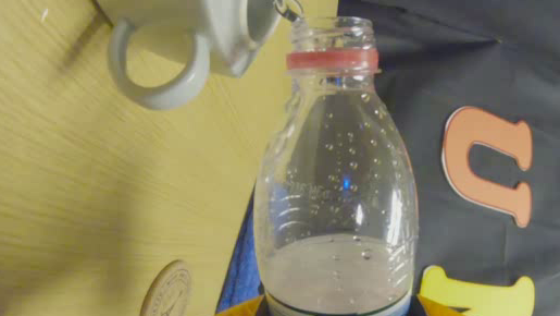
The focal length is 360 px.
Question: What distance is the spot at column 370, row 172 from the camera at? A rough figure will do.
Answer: 96 mm

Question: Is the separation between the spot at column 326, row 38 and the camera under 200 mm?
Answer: yes

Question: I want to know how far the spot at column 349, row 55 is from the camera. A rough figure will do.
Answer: 97 mm

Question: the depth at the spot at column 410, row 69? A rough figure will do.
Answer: 899 mm

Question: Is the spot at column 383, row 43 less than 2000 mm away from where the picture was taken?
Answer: yes

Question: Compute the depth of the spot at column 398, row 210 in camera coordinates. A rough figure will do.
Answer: 98 mm

